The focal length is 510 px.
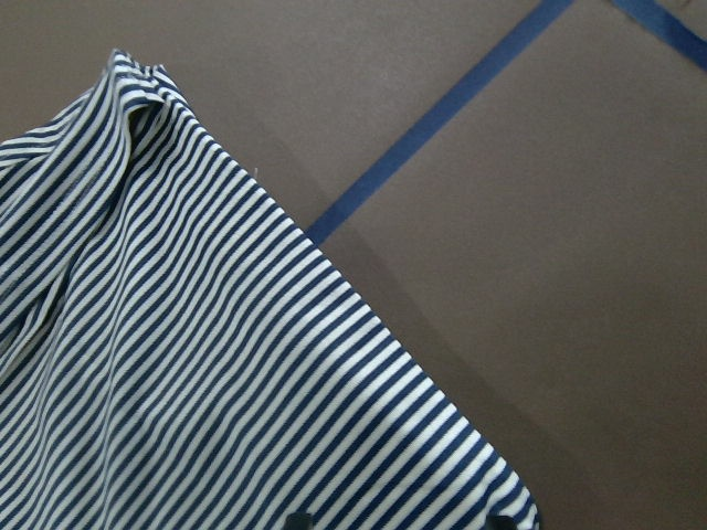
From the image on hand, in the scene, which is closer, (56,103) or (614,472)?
(614,472)

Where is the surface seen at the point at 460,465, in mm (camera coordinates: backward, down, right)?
(-175, 69, 36)

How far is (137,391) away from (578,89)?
0.225 m

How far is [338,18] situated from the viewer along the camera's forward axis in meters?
0.244

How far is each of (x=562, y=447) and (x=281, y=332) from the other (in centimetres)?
11.4

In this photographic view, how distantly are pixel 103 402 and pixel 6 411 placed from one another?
7.3cm

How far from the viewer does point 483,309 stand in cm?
20.4

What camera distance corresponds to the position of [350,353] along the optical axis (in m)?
0.189

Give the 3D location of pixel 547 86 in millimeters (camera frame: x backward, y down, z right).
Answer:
(-210, -73, 79)

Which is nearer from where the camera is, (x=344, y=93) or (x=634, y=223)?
(x=634, y=223)

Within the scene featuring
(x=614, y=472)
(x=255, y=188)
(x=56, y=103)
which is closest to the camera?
(x=614, y=472)

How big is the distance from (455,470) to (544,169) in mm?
121

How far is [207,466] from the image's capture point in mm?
209

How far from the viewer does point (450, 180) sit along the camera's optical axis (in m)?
0.216

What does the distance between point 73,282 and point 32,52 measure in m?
0.155

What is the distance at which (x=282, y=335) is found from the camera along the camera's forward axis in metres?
0.199

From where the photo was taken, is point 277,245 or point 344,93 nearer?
point 277,245

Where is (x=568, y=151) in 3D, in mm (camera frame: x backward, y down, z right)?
(-203, -44, 85)

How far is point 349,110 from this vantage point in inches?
9.25

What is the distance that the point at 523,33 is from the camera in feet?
0.709

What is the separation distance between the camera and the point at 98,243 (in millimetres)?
244

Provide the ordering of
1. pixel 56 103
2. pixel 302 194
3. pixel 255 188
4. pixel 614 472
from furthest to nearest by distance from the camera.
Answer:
pixel 56 103 > pixel 302 194 > pixel 255 188 > pixel 614 472

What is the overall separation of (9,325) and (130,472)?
0.349 ft
